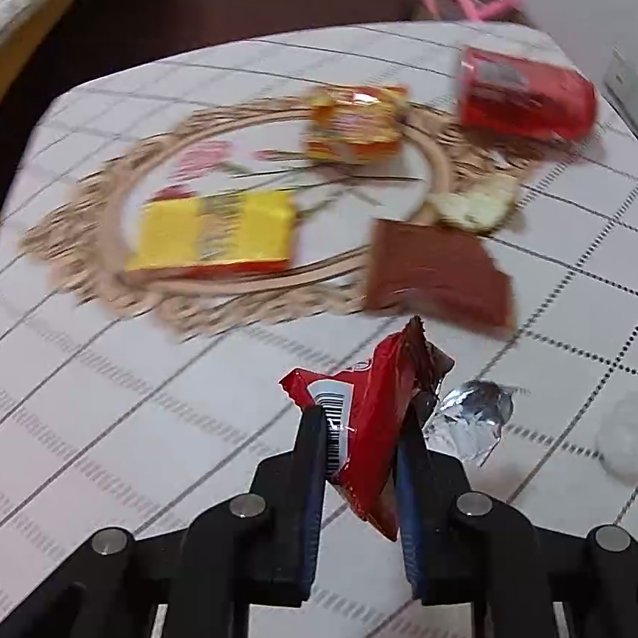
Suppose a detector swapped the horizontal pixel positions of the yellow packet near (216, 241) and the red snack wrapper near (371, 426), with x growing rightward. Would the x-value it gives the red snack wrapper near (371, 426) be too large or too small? Too small
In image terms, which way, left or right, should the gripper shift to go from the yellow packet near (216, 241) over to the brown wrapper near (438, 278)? Right
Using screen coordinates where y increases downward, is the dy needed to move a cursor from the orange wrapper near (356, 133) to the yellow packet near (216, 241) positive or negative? Positive
